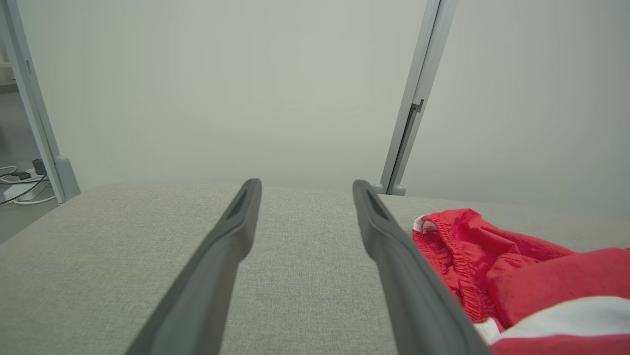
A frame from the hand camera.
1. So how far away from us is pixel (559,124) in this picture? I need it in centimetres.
66.0 cm
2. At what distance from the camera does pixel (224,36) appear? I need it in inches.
22.7 in
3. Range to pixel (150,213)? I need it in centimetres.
33.2 cm
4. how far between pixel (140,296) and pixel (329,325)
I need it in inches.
6.9 in
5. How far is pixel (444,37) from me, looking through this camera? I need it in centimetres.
57.2 cm
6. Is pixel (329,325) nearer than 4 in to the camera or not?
nope
